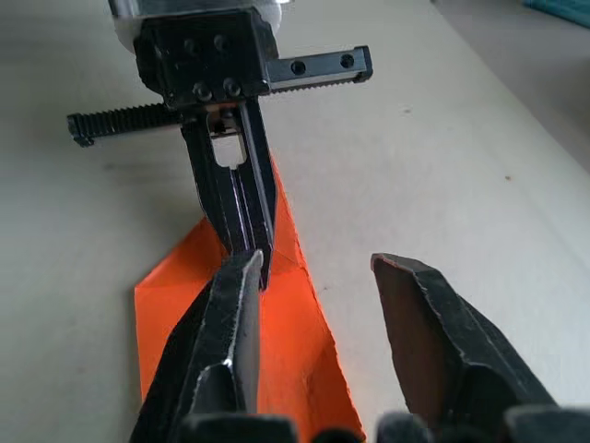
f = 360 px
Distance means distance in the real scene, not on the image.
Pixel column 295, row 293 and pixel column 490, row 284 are 3.8 in apart.
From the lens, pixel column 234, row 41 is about 4.8 in away.
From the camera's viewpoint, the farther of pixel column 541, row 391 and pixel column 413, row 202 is pixel column 413, row 202.
